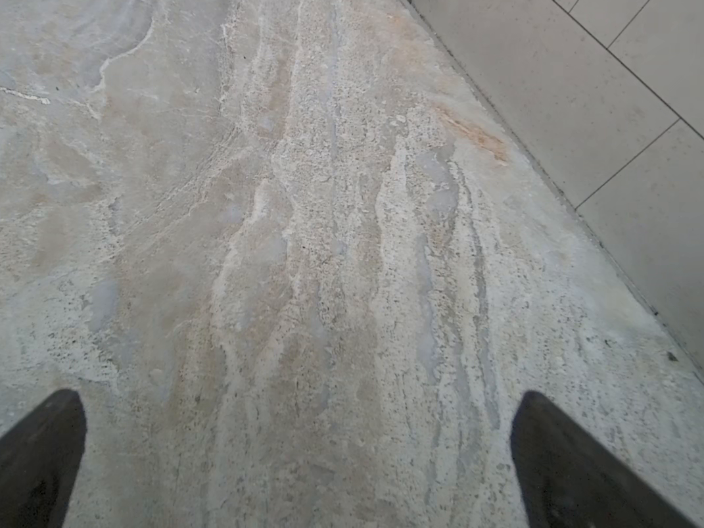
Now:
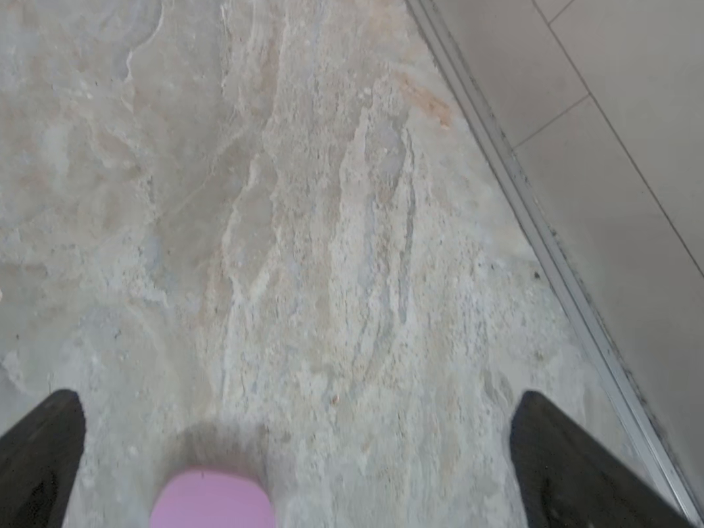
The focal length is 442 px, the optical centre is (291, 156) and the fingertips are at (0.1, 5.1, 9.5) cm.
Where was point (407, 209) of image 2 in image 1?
[472, 258]
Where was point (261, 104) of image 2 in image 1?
[269, 124]
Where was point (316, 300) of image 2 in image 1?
[357, 386]
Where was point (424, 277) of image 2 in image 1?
[515, 355]
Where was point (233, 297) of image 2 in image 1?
[227, 379]
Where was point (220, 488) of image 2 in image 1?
out of view
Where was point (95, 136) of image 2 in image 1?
[44, 146]
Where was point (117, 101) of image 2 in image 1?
[82, 109]
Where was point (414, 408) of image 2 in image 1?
out of view
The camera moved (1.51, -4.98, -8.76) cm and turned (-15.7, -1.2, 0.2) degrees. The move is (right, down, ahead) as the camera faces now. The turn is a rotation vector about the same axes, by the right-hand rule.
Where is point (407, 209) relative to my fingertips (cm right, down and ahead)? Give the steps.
In image 1: (472, 258)
Lens distortion: small
Without the rotation = (472, 258) rotated by (15.7, 1.2, -0.2) degrees = (478, 135)
Shift in y = 135 − 209 = -74 px
Pixels from centre = 135 − 156 = -21 px
Depth = (focal length × move down − pixels from centre × move ahead) / shift = (442 × (-4.98) − (-21) × (-8.76)) / (-74) = (-2201.16 − 183.96) / (-74) = -2385.12 / (-74) = 32.2 cm
Right of the camera ≈ 8.4 cm
Down from the camera ≈ 3.6 cm
Offset = (right, down, depth) − fingertips = (8.4, 3.6, 32.2) − (0.1, 5.1, 9.5) = (8.3, -1.5, 22.7) cm
Is that point where the fingertips would close? no
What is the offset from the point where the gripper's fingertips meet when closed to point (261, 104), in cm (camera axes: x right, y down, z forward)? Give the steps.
In image 1: (269, 124)
Lens distortion: small
Without the rotation = (269, 124) rotated by (15.7, 1.2, -0.2) degrees = (277, -3)
Shift in y = -3 − 104 = -107 px
Pixels from centre = -3 − 156 = -159 px
Depth = (focal length × move down − pixels from centre × move ahead) / shift = (442 × (-4.98) − (-159) × (-8.76)) / (-107) = (-2201.16 − 1392.84) / (-107) = -3594 / (-107) = 33.6 cm
Right of the camera ≈ -2.3 cm
Down from the camera ≈ -3.7 cm
Offset = (right, down, depth) − fingertips = (-2.3, -3.7, 33.6) − (0.1, 5.1, 9.5) = (-2.4, -8.8, 24.1) cm
Is that point where the fingertips would close? no
